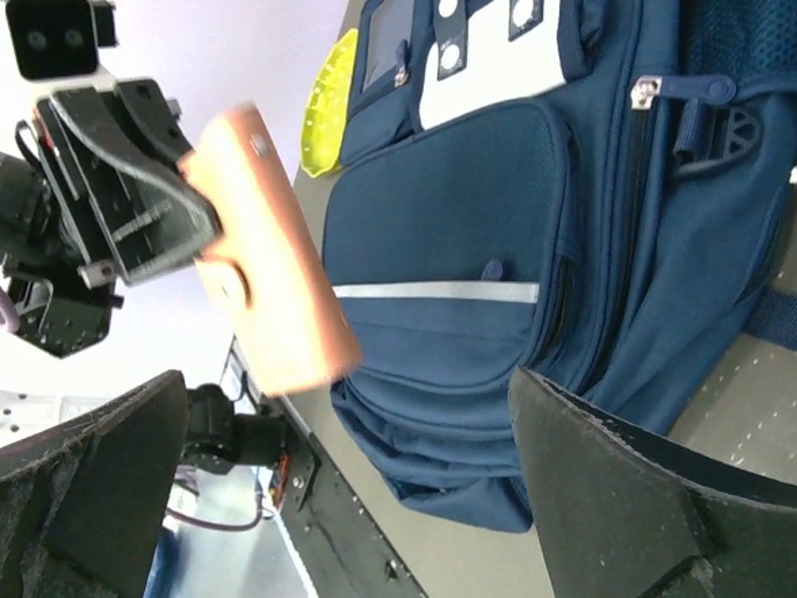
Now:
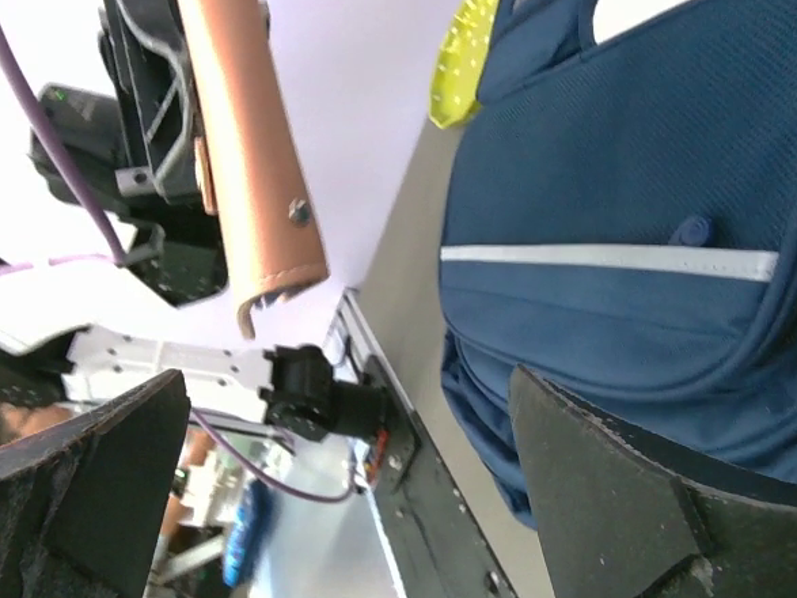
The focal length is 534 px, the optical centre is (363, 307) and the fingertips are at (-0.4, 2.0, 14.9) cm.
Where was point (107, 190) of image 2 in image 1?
[9, 249]
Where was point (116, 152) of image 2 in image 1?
[22, 216]
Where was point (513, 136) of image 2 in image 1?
[370, 196]
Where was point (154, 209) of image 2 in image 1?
[51, 267]
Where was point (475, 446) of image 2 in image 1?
[364, 450]
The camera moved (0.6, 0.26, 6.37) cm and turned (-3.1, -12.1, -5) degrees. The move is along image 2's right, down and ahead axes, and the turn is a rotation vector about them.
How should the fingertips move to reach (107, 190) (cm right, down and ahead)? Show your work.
Match in image 1: (9, 249)
Lens distortion: small
With the camera's turn undone = (9, 249) rotated by (3.1, 12.1, 5) degrees = (158, 204)
Parallax in x = 158 − 107 = 51 px
Pixels from centre = 158 − 363 = -205 px
Depth = (focal length × move right − pixels from centre × move ahead) / parallax = (534 × 0.6 − (-205) × 6.37) / 51 = (320.4 − (-1305.85)) / 51 = 1626.25 / 51 = 31.9 cm
Right of the camera ≈ -15.5 cm
Down from the camera ≈ -7.1 cm
Offset = (right, down, depth) − fingertips = (-15.5, -7.1, 31.9) − (-0.4, 2.0, 14.9) = (-15.1, -9.1, 17.0) cm
Would closing now pinch that exact spot? no
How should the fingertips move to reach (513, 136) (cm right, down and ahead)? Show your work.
Match in image 1: (370, 196)
Lens distortion: small
With the camera's turn undone = (370, 196) rotated by (3.1, 12.1, 5) degrees = (497, 168)
Parallax in y = 168 − 136 = 32 px
Pixels from centre = 168 − 307 = -139 px
Depth = (focal length × move down − pixels from centre × move ahead) / parallax = (534 × 0.26 − (-139) × 6.37) / 32 = (138.84 − (-885.43)) / 32 = 1024.27 / 32 = 32.0 cm
Right of the camera = (x − centre x) × depth / focal length = (513 − 363) × 32.0 / 534 = 9.0 cm
Down from the camera = (y − centre y) × depth / focal length = (136 − 307) × 32.0 / 534 = -10.2 cm
Offset = (right, down, depth) − fingertips = (9.0, -10.2, 32.0) − (-0.4, 2.0, 14.9) = (9.4, -12.2, 17.1) cm
Would closing now pinch that exact spot? no
